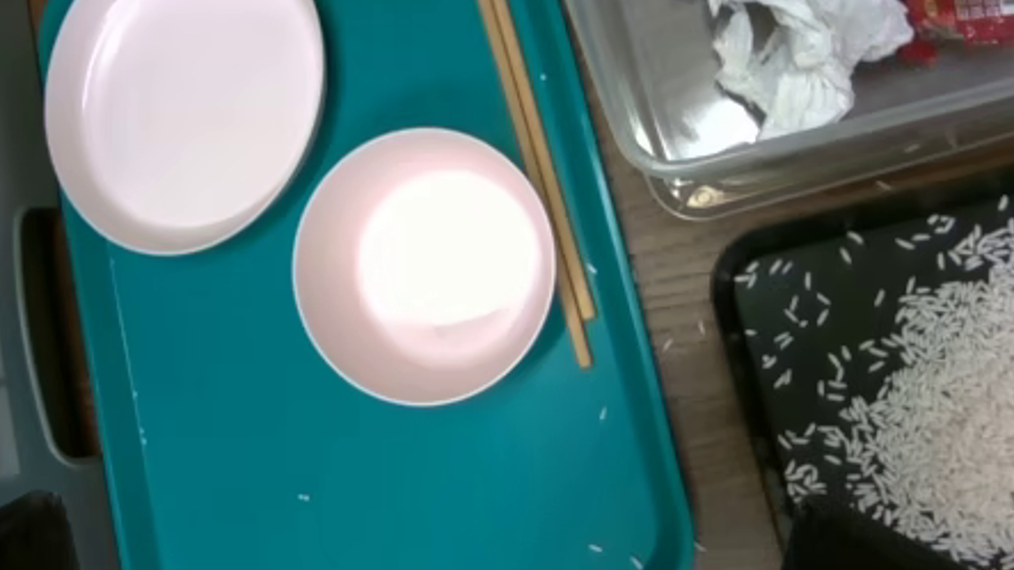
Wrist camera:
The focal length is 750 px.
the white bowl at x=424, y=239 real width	12.3 cm
